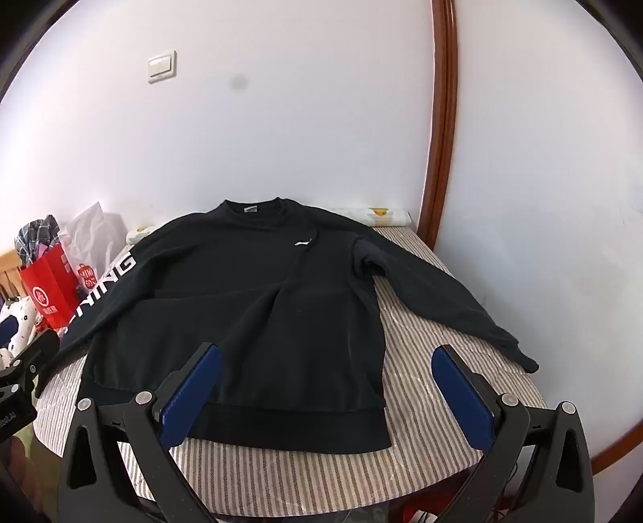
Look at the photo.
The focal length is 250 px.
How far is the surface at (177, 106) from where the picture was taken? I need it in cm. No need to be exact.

Roughly 47 cm

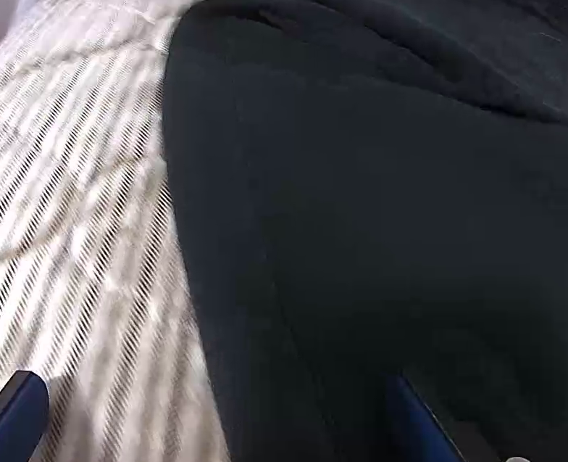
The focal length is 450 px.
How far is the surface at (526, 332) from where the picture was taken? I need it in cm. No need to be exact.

Roughly 13 cm

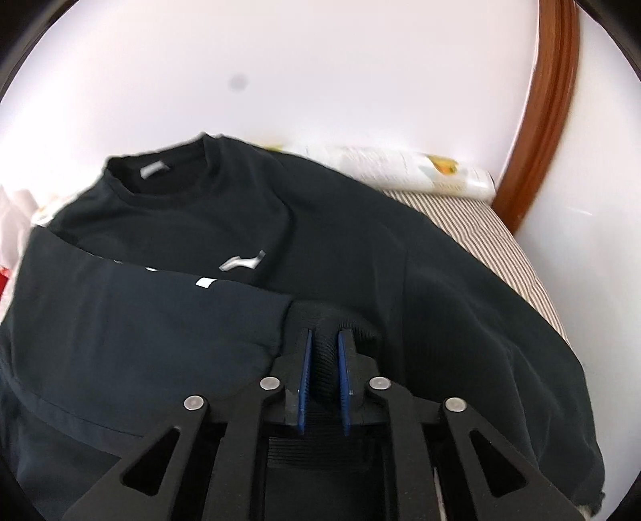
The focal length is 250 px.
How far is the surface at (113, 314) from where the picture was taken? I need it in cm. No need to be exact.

Roughly 15 cm

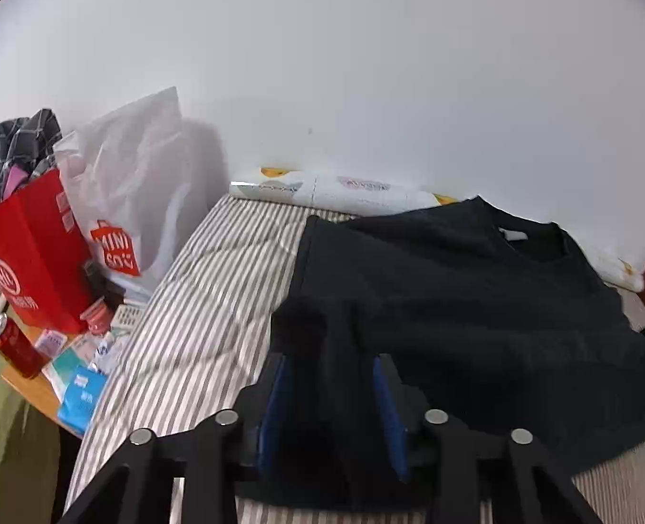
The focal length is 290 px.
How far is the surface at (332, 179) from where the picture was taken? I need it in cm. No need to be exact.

Roughly 39 cm

